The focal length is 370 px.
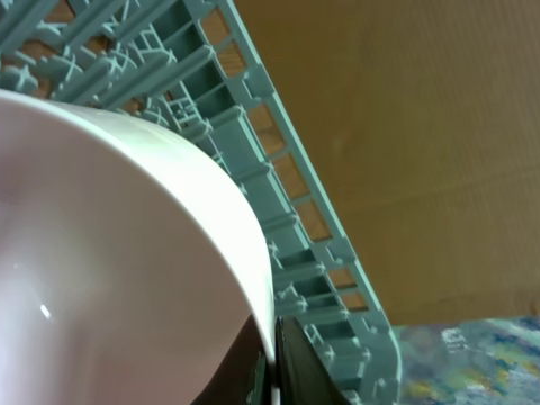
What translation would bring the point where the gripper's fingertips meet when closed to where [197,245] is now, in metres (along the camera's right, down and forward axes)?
(-0.025, -0.019, 0.032)

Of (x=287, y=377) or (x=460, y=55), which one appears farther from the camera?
(x=460, y=55)

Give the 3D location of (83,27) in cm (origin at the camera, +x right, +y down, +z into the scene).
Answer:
(-13.3, -12.4, 25.7)

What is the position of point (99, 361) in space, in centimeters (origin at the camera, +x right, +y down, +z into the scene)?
(-6.0, 5.6, 12.8)

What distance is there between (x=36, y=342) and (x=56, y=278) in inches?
0.84

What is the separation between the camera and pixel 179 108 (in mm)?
344

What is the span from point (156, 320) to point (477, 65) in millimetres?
428

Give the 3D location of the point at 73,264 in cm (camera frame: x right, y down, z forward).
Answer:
(-7.0, 2.2, 12.9)

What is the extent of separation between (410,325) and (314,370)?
22.79 inches

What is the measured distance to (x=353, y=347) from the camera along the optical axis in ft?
1.309

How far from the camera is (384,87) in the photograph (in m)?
0.448

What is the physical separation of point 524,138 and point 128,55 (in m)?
0.426

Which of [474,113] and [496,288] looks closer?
[474,113]

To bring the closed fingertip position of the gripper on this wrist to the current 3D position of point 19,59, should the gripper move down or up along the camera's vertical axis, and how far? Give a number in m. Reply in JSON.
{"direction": "up", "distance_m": 0.125}

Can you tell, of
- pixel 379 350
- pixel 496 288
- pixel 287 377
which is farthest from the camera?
pixel 496 288

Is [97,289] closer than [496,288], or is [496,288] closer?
[97,289]

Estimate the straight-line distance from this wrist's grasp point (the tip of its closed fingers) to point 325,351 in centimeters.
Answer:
32.3

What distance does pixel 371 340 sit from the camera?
40.2 cm

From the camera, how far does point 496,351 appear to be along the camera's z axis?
1.757 ft

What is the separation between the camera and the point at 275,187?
368mm

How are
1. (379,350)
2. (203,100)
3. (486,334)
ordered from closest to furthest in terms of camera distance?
(203,100)
(379,350)
(486,334)

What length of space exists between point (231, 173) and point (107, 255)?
0.243 metres

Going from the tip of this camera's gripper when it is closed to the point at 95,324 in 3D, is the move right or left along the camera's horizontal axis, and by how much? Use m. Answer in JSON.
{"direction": "left", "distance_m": 0.063}

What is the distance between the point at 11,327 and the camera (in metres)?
0.119

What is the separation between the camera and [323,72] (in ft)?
1.543

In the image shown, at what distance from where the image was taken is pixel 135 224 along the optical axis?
0.420ft

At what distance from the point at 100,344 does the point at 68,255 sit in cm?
3.4
